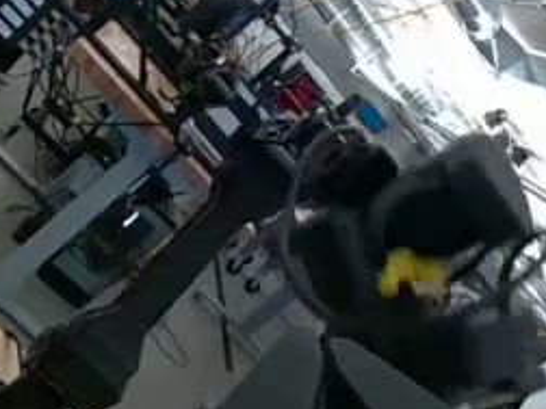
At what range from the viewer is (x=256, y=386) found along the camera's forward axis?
0.082m

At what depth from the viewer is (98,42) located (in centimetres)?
206.1

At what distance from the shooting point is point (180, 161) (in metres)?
2.049

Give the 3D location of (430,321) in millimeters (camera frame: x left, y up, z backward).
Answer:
(-86, -65, -386)

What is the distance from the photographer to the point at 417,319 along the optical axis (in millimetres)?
389

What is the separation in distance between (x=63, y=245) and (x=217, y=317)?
159.5 cm

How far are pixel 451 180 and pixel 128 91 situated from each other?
68.21 inches

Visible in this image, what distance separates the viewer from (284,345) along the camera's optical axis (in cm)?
9.7

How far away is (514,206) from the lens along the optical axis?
37.6 cm

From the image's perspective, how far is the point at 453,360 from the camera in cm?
37.5

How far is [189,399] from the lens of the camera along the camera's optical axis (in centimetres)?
296.6

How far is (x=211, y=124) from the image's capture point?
92.02 inches

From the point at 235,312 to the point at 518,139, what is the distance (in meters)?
2.856

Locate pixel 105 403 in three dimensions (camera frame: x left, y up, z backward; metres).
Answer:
(0.155, -0.184, -0.630)

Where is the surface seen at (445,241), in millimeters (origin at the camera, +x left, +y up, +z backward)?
(-96, -21, -396)

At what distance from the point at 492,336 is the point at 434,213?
75 millimetres
